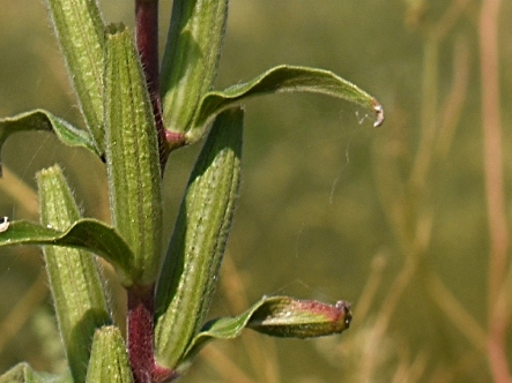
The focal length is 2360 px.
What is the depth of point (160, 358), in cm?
25.7
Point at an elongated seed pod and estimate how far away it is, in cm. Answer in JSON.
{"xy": [198, 239], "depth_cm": 25.7}
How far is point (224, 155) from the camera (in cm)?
26.0
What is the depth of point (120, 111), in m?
0.25
